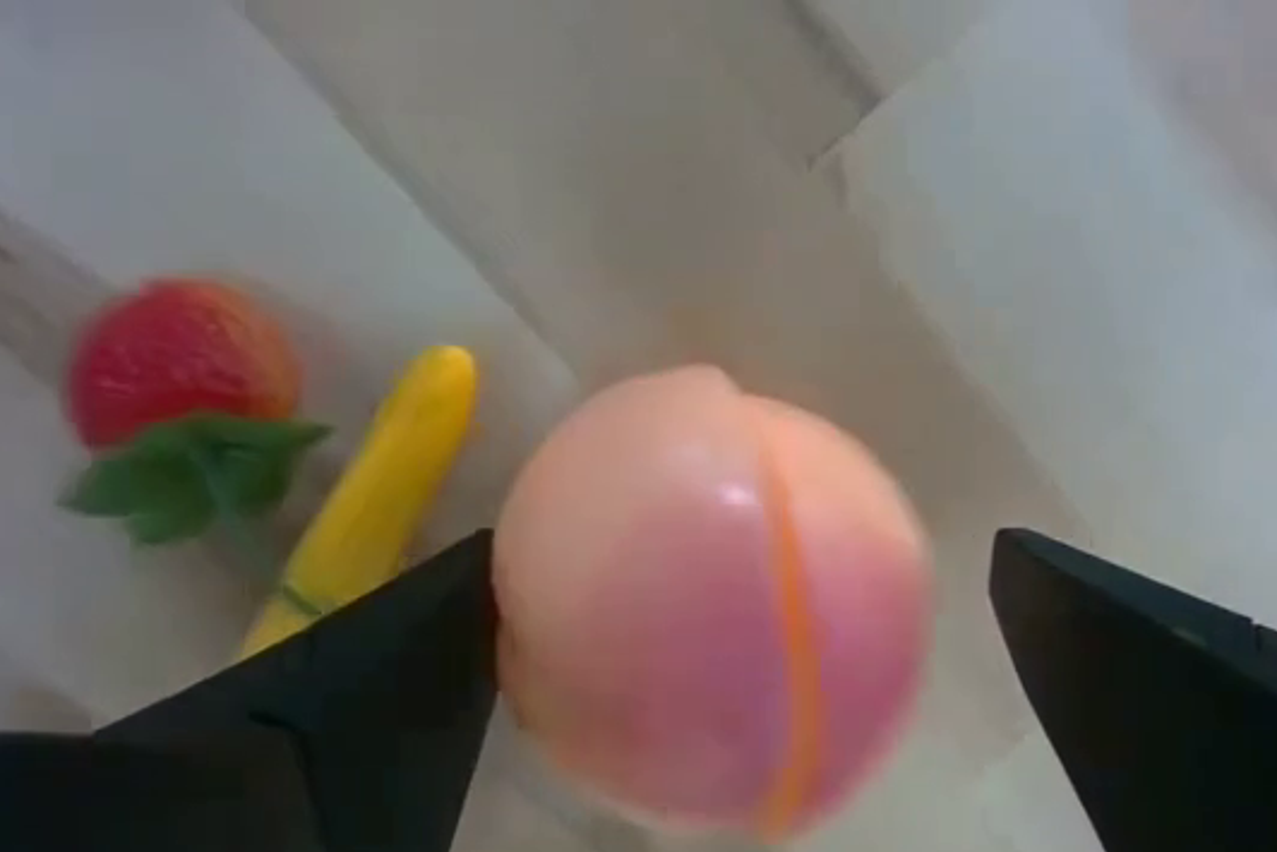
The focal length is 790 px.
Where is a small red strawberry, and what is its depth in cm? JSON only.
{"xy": [186, 370], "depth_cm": 9.0}
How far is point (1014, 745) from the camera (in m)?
0.13
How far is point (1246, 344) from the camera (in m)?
0.12
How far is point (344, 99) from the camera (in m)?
0.10
